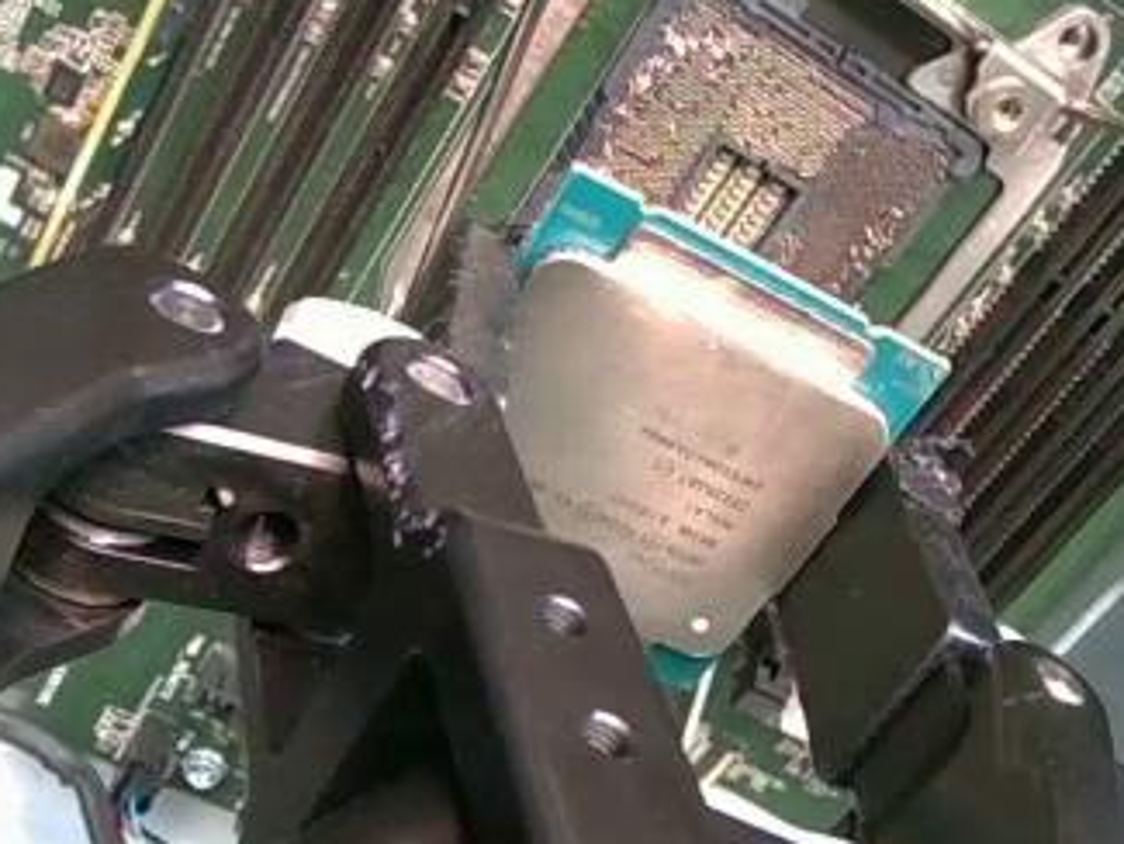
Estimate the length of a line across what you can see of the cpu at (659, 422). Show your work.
Physical size ≈ 3.9 cm
Opposite edges: (515, 341), (832, 520)
Size in the image = √((832 − 515)² + (520 − 341)²) = 364 px
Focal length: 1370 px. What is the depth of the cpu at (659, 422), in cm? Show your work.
Depth = focal length × physical size ÷ size in the image = 1370 × 3.9 ÷ 364 = 14.7 cm
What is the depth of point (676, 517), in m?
0.148
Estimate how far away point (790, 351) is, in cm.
14.2
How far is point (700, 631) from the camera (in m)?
0.155
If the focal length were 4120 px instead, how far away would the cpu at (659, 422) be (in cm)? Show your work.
Depth = focal length × physical size ÷ size in the image = 4120 × 3.9 ÷ 364 = 44.1 cm
